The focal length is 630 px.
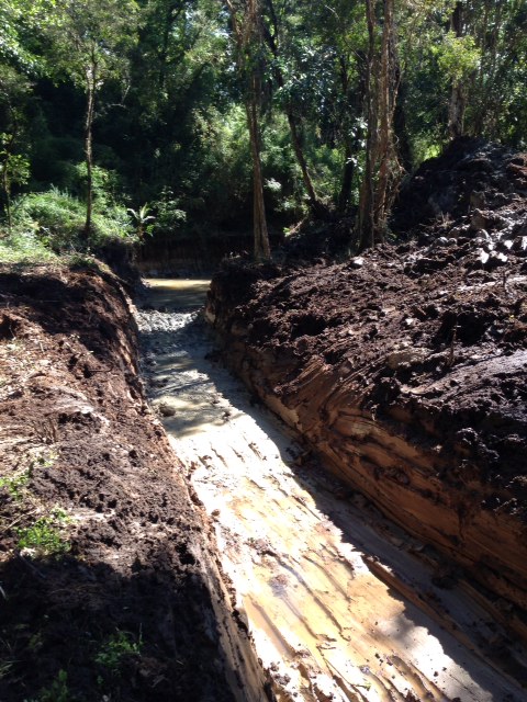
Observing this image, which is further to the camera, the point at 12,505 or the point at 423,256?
the point at 423,256

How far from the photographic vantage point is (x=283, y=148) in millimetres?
23031

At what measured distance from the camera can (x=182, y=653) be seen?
10.4 feet

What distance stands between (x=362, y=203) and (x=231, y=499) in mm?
8004

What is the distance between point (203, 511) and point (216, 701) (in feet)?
9.47

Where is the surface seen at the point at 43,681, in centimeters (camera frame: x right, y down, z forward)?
(-93, 140, 268)

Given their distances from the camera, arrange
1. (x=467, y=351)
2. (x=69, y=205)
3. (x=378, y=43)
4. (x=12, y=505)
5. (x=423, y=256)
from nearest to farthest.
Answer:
(x=12, y=505), (x=467, y=351), (x=423, y=256), (x=378, y=43), (x=69, y=205)

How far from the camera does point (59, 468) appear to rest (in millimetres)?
4371

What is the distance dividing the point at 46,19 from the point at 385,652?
15761mm

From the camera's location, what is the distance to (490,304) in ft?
21.5

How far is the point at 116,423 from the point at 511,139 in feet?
58.6

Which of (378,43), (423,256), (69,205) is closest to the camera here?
(423,256)

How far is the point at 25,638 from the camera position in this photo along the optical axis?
2.87 meters

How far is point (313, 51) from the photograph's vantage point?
1480 centimetres

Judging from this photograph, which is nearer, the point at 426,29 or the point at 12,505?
the point at 12,505

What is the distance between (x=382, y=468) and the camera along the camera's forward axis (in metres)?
5.93

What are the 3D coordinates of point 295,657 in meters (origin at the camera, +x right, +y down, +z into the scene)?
(0.22, 2.09, 4.32)

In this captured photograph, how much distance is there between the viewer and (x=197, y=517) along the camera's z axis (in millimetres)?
5012

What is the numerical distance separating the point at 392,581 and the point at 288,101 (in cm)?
1218

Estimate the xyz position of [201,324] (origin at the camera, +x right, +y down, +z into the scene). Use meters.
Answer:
(-1.33, -0.58, 13.57)

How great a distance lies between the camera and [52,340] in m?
7.27

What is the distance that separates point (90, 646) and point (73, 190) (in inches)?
727

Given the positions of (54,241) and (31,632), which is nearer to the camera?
(31,632)
